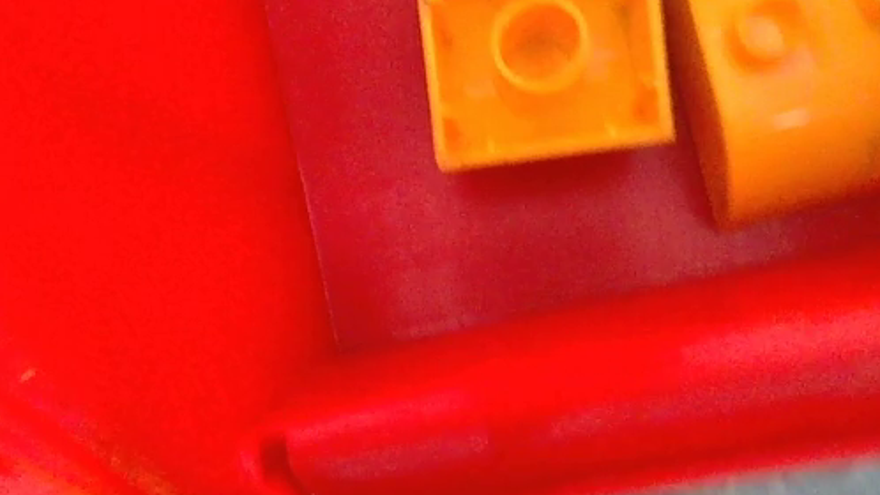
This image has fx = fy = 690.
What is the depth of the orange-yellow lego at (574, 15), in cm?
9.0
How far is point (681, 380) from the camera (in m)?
0.07
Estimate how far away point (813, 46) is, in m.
0.09
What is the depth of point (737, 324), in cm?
7.3
